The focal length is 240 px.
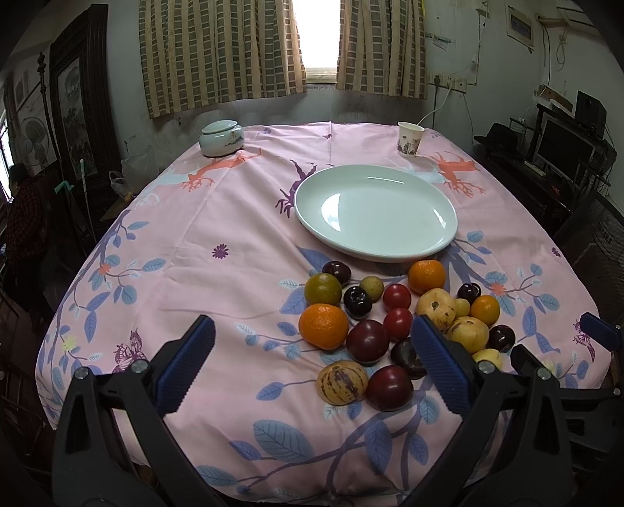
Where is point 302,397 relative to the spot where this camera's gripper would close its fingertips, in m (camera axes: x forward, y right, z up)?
(0.046, -0.008, -0.093)

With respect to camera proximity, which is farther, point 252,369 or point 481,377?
point 252,369

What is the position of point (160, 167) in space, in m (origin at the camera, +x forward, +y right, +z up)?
(1.294, -1.006, 0.531)

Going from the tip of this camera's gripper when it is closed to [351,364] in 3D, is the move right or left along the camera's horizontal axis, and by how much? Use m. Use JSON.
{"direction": "right", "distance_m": 0.032}

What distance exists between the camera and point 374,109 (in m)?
1.115

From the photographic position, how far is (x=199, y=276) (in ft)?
0.954

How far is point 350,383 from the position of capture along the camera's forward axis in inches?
6.27

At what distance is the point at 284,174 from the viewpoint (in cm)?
49.6

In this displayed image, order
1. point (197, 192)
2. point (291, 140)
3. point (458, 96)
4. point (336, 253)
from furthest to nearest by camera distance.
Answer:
point (458, 96) → point (291, 140) → point (197, 192) → point (336, 253)

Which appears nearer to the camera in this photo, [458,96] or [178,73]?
[178,73]

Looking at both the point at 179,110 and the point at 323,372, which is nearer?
the point at 323,372

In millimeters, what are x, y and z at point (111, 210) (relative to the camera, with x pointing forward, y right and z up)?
(1020, -1164, 216)

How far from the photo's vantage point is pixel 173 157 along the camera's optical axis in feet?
4.170

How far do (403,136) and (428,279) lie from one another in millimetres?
447

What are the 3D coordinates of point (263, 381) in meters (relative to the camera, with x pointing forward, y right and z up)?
(0.191, -0.044, -0.121)

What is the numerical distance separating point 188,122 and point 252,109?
0.405m

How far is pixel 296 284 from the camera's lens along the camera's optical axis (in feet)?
0.920

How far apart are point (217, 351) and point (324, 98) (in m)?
1.262

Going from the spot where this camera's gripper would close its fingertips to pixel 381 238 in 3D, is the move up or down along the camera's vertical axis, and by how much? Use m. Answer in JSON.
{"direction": "up", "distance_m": 0.048}

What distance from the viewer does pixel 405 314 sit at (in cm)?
21.4

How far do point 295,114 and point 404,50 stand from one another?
680 millimetres

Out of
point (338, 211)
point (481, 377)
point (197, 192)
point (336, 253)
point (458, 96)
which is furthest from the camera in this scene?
point (458, 96)

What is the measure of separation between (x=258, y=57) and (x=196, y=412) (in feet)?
4.064

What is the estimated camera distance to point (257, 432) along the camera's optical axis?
0.485 feet

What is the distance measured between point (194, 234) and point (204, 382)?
0.243m

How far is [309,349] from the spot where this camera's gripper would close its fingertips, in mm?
108

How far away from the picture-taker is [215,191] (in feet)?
1.491
